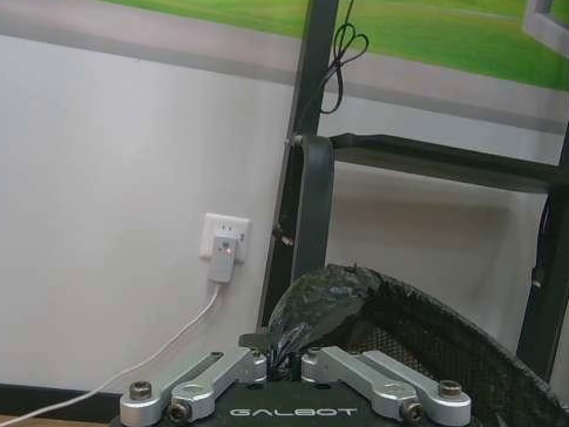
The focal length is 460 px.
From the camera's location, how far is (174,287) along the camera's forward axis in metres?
0.87

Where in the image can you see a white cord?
[149,359]

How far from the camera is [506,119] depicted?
0.96 meters

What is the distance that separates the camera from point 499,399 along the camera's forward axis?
0.28 m

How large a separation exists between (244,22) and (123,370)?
693 millimetres

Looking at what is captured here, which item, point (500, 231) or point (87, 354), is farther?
point (500, 231)

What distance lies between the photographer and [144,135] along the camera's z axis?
0.84 metres

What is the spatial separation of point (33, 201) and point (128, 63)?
30.2 centimetres

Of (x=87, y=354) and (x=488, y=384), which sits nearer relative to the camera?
(x=488, y=384)

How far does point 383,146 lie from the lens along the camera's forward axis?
59.7 cm

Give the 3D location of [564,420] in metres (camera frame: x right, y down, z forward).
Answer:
(0.160, 0.119, 0.267)

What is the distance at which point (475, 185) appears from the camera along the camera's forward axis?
956 millimetres

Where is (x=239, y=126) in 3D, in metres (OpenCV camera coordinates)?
(-0.084, -0.162, 0.866)

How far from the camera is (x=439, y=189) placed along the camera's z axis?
94.6 cm

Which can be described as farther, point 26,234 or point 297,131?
point 26,234

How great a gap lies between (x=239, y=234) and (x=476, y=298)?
521mm

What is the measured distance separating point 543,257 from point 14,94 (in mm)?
1008

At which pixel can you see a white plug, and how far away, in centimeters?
(223,257), 84.3 centimeters

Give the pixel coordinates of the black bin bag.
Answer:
(316,304)

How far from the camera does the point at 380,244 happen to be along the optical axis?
3.070ft
